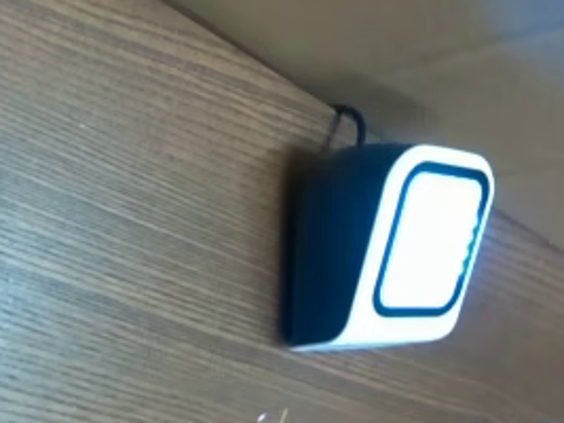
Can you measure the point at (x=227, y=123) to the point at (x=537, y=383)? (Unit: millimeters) 358 millimeters
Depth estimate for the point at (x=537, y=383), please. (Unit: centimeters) 60.1 centimeters
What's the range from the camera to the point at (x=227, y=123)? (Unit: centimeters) 40.9 centimeters
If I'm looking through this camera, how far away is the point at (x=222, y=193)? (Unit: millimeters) 402 millimeters
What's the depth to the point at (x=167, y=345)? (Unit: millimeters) 369 millimeters
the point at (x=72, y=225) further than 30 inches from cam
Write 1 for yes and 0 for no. 0
